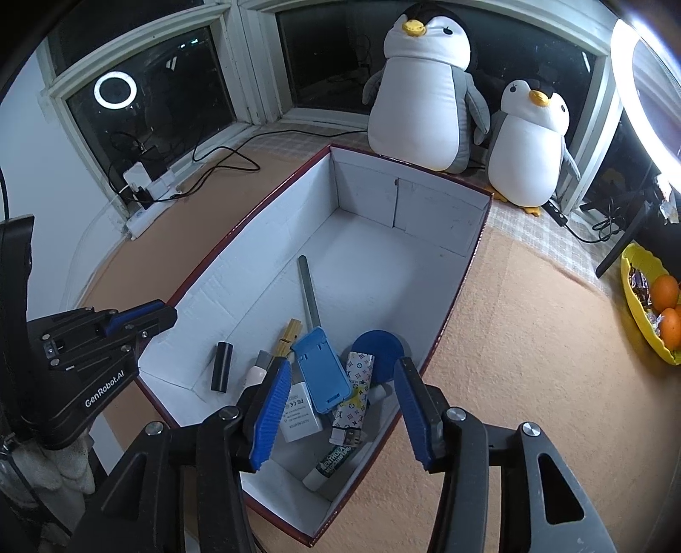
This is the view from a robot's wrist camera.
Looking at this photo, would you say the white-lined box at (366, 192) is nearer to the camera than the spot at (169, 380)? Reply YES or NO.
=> NO
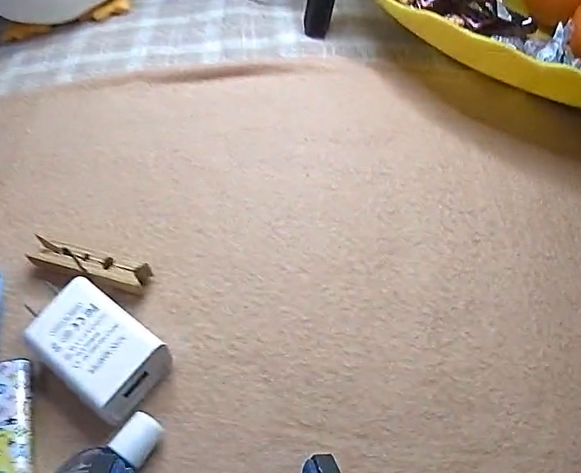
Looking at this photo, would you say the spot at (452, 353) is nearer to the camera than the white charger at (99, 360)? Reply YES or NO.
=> NO
